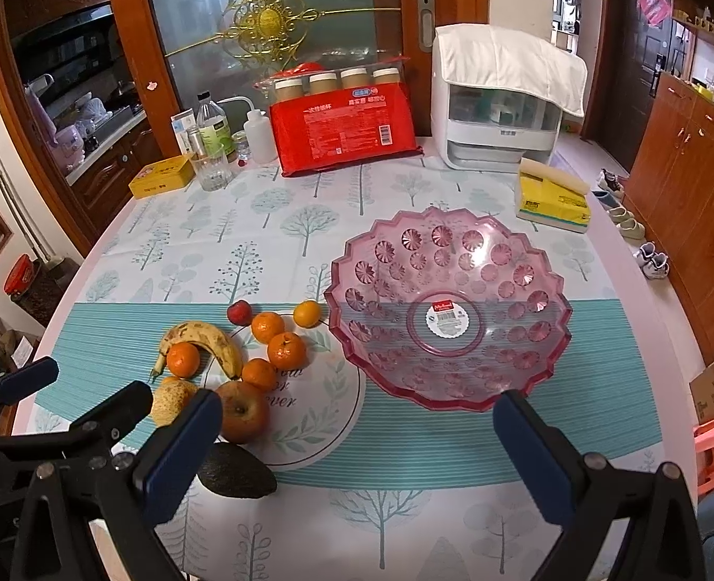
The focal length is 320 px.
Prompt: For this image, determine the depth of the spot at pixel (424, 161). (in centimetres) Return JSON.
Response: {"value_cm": 63.1}

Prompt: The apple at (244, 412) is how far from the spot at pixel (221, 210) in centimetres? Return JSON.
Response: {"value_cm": 43.9}

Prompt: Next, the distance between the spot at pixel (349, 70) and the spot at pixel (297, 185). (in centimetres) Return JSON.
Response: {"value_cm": 26.4}

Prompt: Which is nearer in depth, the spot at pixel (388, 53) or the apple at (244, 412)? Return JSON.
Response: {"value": "apple at (244, 412)"}

